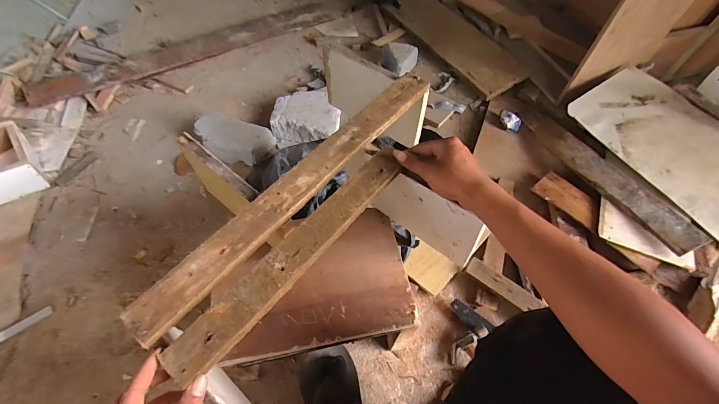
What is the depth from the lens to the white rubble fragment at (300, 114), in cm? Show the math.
Edge pixels: (270, 127), (341, 110)
Physical size across the line of sight: about 22.1 cm
Size in the image = sqrt((341 - 270)^2 + (127 - 110)^2) = 73 px
Focal length: about 340 px
Distance from the camera = focal length * physical size / size in the image = 340 * 22.1 / 73 = 102.9 cm
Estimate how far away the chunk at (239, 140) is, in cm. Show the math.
Edge pixels: (193, 123), (275, 148)
Physical size across the line of sight: about 24.2 cm
Size in the image = sqrt((275 - 193)^2 + (148 - 123)^2) = 86 px
Distance from the camera = focal length * physical size / size in the image = 340 * 24.2 / 86 = 95.7 cm
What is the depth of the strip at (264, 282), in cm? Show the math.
Edge pixels: (170, 376), (394, 160)
Physical size across the line of sight: about 38.1 cm
Size in the image = sqrt((394 - 170)^2 + (376 - 160)^2) = 311 px
Distance from the camera = focal length * physical size / size in the image = 340 * 38.1 / 311 = 41.7 cm
